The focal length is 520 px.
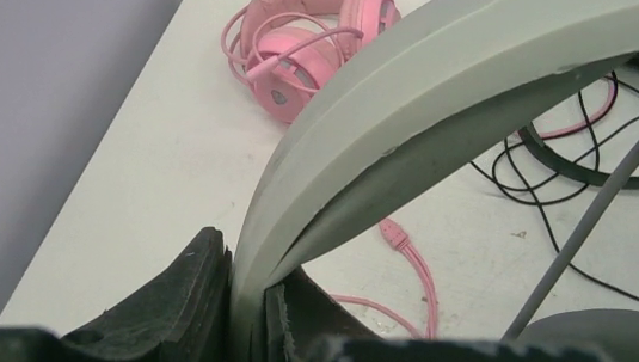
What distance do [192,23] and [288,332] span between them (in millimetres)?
648

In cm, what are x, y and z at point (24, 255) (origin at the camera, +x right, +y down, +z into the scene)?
(-32.6, 8.2, 53.6)

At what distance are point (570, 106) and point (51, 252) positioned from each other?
1.713ft

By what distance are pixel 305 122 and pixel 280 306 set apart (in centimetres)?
3.5

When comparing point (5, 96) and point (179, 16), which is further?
point (179, 16)

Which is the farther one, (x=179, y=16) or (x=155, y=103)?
(x=179, y=16)

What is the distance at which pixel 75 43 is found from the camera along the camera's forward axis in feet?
1.834

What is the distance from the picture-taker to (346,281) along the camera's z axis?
1.446 ft

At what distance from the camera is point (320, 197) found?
0.304 feet

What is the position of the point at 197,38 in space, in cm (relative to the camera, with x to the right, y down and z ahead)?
(-15.5, -18.0, 64.2)

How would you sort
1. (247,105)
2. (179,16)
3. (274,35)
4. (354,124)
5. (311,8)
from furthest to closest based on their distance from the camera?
(179,16)
(311,8)
(247,105)
(274,35)
(354,124)

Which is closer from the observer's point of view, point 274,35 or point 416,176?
point 416,176

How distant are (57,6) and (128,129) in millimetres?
151

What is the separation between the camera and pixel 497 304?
0.411 meters

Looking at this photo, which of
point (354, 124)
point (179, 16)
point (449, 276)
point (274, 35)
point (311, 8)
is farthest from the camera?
point (179, 16)

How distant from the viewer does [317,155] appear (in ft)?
0.301

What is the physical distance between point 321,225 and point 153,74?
58.0 centimetres

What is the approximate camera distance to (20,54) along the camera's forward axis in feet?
1.620

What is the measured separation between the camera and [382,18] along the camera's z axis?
0.471m

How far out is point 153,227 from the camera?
504 mm

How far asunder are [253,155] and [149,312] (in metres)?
0.449

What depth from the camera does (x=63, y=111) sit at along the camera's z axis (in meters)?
0.560

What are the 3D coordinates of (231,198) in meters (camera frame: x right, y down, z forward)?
(-0.088, 0.018, 0.505)
